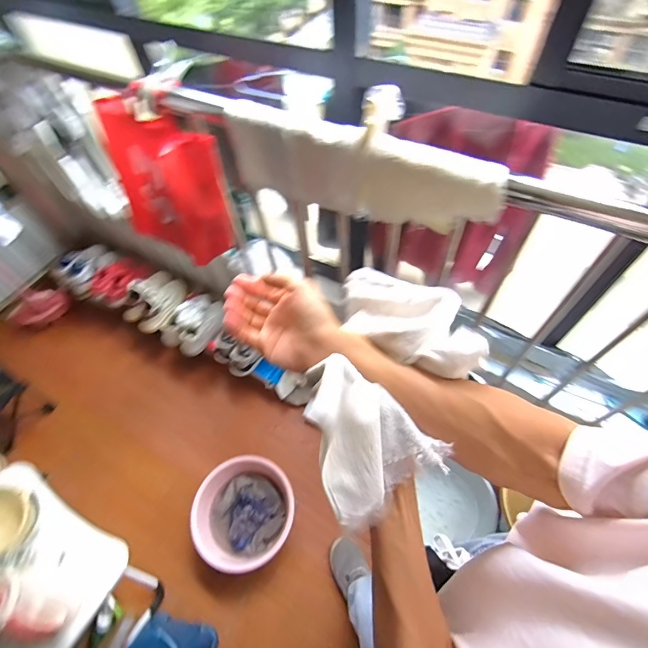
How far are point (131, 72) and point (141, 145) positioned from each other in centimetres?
28.6

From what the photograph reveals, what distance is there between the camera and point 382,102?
63.7cm

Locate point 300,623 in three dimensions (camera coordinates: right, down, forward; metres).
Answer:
(-0.076, 0.951, 1.174)

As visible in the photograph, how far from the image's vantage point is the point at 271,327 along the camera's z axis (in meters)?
0.413

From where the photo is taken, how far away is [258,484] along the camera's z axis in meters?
1.373

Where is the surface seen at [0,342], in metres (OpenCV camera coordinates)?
(-1.476, 0.084, 1.684)

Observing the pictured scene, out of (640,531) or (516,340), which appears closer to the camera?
(640,531)

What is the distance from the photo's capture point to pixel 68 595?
1.087 metres

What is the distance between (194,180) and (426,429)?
864 mm

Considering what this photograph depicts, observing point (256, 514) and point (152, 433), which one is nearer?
point (256, 514)

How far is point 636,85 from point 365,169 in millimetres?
431

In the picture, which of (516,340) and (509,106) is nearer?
(509,106)

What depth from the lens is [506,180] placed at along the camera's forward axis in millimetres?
623

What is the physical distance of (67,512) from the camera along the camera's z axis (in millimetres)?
1214

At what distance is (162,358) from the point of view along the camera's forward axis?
5.444 ft

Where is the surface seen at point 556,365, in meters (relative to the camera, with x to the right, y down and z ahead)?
(0.690, 0.123, 1.097)

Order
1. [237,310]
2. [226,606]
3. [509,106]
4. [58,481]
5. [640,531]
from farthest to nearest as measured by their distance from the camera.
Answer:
[58,481], [226,606], [509,106], [237,310], [640,531]

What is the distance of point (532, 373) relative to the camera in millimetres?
1123

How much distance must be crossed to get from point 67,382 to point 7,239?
86.8 centimetres

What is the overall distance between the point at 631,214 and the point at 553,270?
0.539 metres

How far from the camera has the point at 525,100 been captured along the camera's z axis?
654mm

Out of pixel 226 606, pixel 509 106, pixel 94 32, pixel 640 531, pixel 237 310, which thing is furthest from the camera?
pixel 226 606

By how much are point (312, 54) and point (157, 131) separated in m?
0.418
